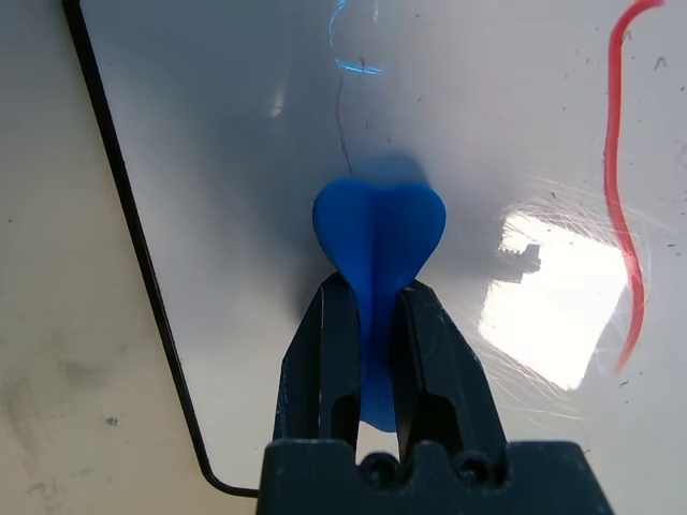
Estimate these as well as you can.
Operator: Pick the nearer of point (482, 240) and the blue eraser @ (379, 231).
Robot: the blue eraser @ (379, 231)
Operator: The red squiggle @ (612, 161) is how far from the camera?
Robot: 12.1 centimeters
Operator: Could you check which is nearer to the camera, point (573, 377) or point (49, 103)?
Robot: point (49, 103)
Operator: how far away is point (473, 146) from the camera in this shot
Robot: 12.4 centimeters
